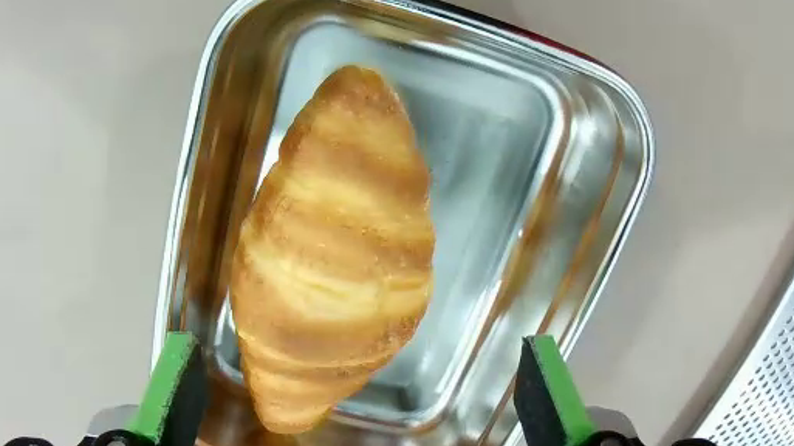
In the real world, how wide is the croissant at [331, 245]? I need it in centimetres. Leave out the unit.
6.6
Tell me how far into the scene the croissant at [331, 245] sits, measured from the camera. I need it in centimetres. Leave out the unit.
16.7
